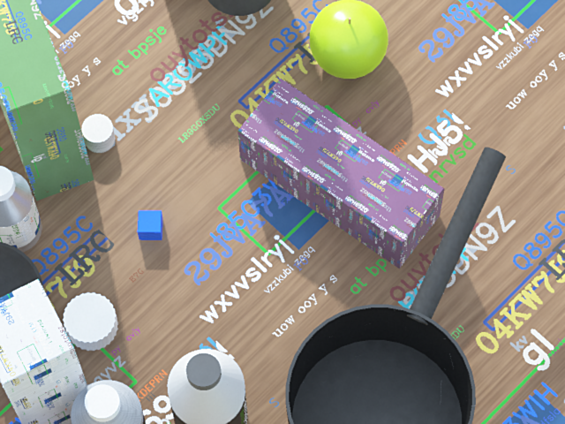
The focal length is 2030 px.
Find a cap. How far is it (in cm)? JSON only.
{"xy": [90, 321], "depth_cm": 190.6}
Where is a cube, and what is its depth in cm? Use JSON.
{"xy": [150, 225], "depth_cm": 194.5}
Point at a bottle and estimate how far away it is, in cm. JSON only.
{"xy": [207, 389], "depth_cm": 174.6}
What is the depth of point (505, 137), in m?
1.998
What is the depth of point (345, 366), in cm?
191.2
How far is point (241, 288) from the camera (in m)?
1.945
